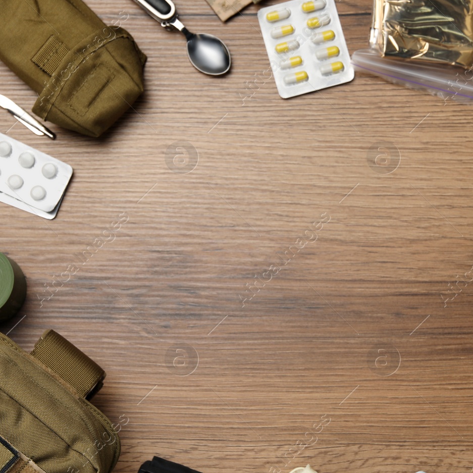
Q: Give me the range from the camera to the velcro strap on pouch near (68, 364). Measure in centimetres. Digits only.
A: 46.4
